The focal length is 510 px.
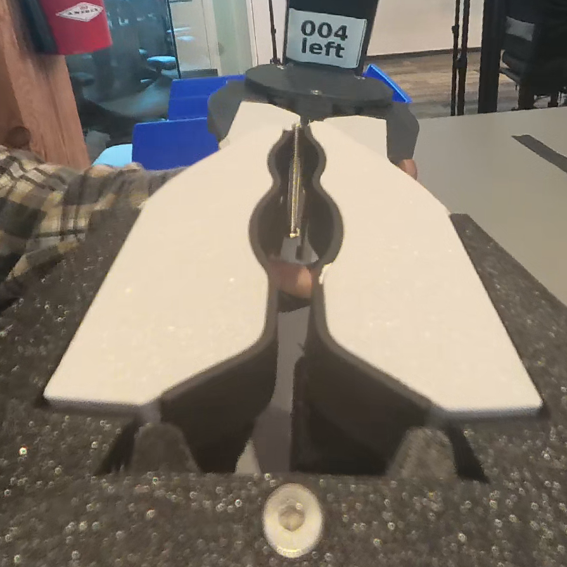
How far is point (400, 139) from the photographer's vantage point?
7.74 inches

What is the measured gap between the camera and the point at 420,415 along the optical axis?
6.8 cm

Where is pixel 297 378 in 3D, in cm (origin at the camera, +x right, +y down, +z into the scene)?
(1.0, 5.4, 33.8)

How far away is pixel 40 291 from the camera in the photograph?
8.1cm

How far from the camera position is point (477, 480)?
0.063m

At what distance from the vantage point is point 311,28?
23.4 centimetres

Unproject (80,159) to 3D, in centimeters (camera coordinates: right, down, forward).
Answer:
(-36.6, -22.9, 90.9)

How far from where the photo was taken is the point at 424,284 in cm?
8.2

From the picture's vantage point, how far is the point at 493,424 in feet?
0.219

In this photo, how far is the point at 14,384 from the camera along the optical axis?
7.0cm

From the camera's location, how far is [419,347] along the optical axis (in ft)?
0.243

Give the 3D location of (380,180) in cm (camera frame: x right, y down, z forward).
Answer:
(2.0, -2.1, 10.1)
